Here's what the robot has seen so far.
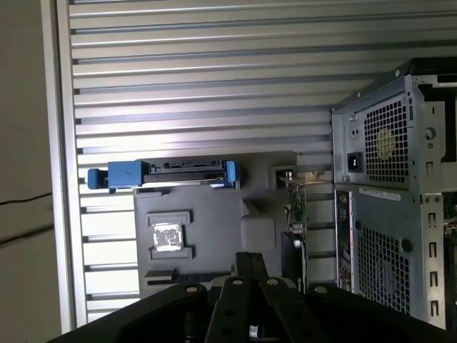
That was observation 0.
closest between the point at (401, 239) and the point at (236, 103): point at (401, 239)
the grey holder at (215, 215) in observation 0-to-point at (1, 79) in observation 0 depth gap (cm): 78
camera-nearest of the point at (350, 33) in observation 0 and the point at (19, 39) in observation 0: point at (350, 33) in observation 0
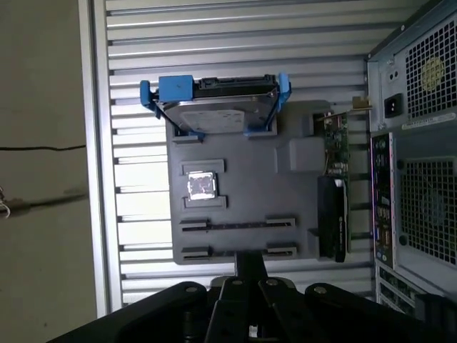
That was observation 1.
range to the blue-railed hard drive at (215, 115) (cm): 27
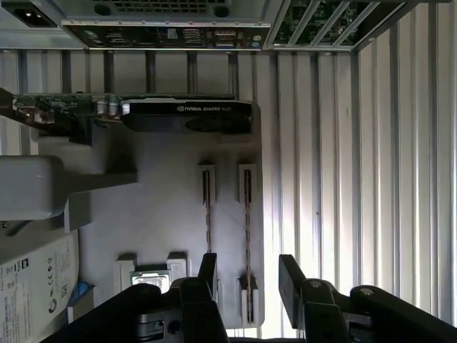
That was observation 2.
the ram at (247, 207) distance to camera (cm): 26
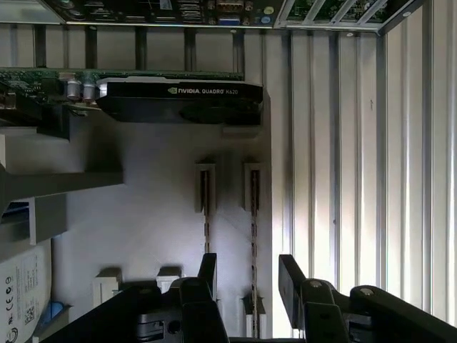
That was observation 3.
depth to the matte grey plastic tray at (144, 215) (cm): 22
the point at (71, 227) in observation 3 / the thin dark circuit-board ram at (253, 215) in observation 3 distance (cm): 14
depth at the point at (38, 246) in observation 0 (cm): 118
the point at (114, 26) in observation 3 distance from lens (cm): 22
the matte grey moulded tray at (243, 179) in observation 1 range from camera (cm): 37
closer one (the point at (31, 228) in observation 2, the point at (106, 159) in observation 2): point at (31, 228) in observation 2
